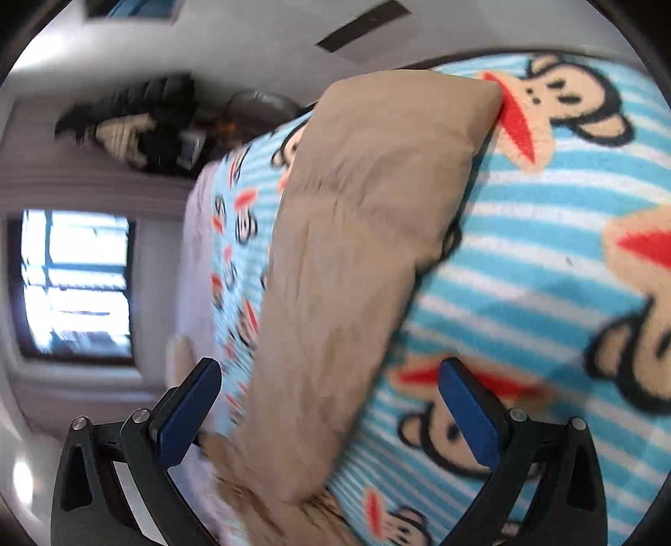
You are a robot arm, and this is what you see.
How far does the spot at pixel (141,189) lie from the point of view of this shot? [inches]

49.1 inches.

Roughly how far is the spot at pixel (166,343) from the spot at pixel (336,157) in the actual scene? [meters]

2.106 meters.

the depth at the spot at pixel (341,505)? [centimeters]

19.8 centimeters.

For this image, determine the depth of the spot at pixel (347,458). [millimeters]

186 millimeters.

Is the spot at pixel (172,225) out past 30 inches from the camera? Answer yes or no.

Yes.

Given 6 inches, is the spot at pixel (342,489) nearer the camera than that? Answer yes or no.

No.

